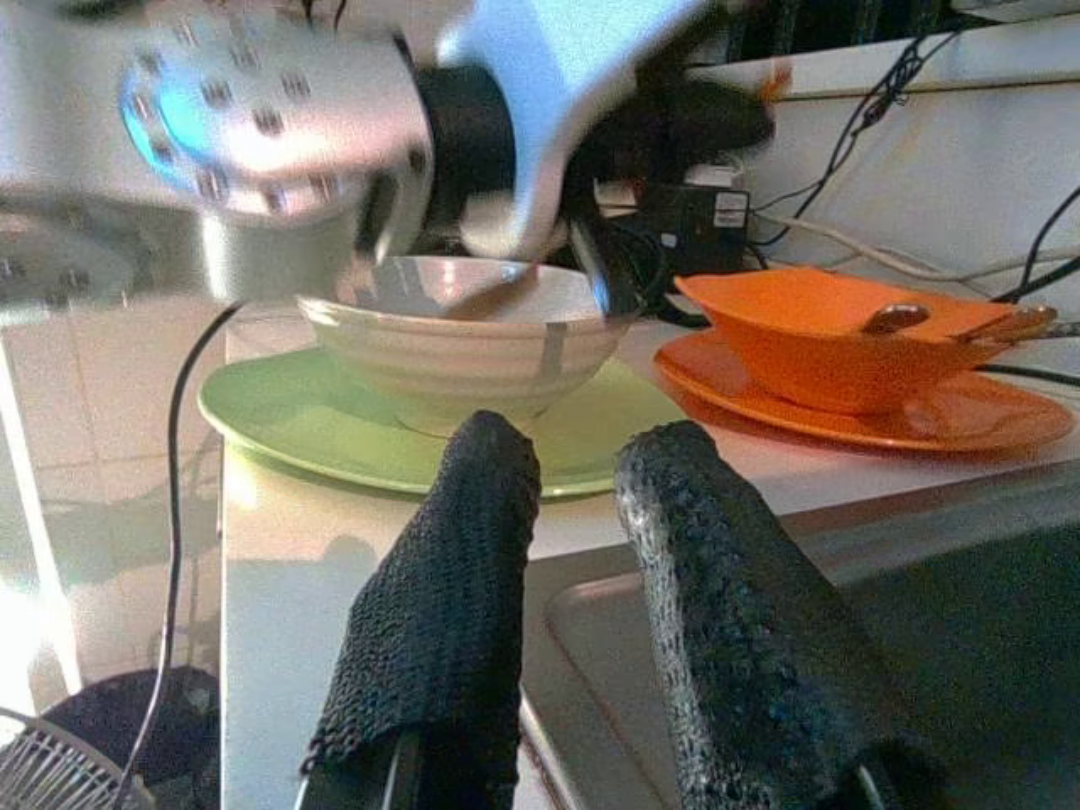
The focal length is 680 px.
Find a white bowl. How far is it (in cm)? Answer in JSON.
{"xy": [441, 370], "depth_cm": 26.1}
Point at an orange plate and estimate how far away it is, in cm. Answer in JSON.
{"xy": [972, 412], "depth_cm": 37.4}
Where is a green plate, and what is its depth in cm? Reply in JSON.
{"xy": [291, 405], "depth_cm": 34.9}
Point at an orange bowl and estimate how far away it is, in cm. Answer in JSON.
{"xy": [804, 361], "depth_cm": 34.9}
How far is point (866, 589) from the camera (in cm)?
25.3
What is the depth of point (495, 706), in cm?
6.0
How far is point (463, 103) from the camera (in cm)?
17.2
